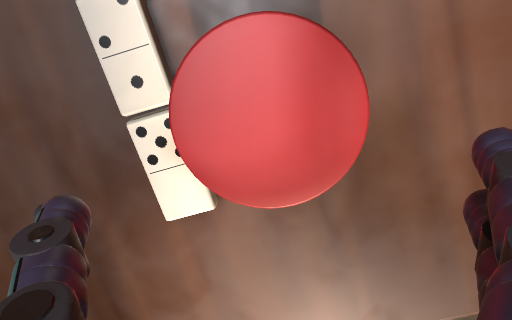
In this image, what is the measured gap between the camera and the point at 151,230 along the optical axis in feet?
0.69

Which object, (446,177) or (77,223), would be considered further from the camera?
(446,177)

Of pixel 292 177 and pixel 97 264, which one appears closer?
pixel 292 177

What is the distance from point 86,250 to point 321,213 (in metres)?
0.12

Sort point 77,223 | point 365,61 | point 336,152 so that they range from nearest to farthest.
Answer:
1. point 77,223
2. point 336,152
3. point 365,61

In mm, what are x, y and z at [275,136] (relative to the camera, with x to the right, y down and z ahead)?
(6, -8, 130)

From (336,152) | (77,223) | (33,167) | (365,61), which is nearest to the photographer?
(77,223)

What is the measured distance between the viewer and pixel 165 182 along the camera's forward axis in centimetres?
18.8

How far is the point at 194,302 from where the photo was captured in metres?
0.22

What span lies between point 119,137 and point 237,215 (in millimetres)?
69

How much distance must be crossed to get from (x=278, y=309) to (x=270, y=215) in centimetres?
5.7

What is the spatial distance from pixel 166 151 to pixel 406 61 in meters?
0.11

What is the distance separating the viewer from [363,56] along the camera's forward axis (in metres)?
0.18

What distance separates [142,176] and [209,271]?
0.06 m

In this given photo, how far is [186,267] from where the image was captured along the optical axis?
0.708 feet

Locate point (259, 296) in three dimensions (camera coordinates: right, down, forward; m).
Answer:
(0.002, 0.074, 0.220)

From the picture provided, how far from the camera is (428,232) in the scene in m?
0.20

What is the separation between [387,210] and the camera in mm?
200

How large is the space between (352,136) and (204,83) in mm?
50

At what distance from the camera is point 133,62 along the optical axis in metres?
0.17

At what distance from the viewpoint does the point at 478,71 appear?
0.18 metres

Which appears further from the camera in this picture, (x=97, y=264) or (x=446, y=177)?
(x=97, y=264)

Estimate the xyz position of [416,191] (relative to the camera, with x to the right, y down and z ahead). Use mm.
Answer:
(78, 15, 196)
